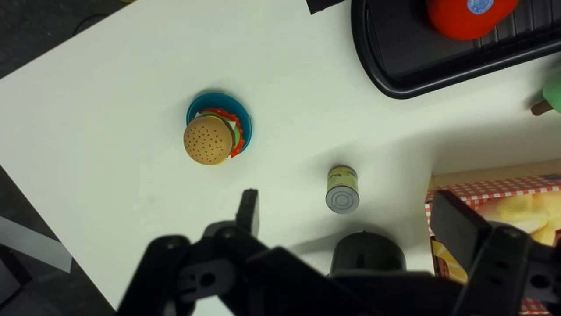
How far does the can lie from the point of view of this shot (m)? It's about 0.412 meters away.
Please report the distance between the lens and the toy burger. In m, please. The toy burger sits about 0.412 meters away.
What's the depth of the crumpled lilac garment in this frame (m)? I don't see a crumpled lilac garment.
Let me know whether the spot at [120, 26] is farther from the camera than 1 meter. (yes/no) No
